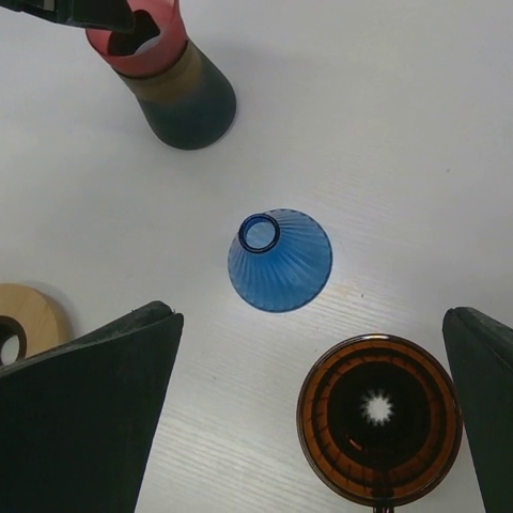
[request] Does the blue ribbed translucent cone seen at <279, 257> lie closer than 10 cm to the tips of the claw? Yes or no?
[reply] No.
